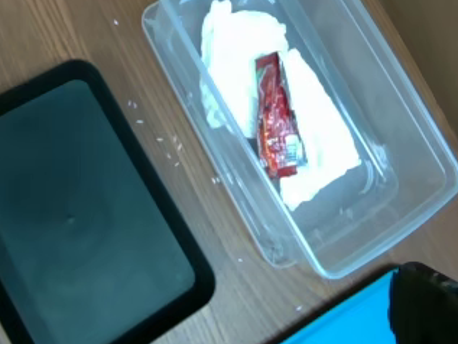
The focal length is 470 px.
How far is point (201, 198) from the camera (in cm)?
50.1
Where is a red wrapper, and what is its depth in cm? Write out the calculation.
Location: (281, 151)
Edge pixels: (257, 60), (288, 175)
Apparent size = sqrt((288 - 257)**2 + (175 - 60)**2) = 119 px
True size ~ 12.8 cm
Distance = focal length * true size / apparent size = 470 * 12.8 / 119 = 50.6 cm
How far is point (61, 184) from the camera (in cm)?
47.0
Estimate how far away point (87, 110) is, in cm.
49.1
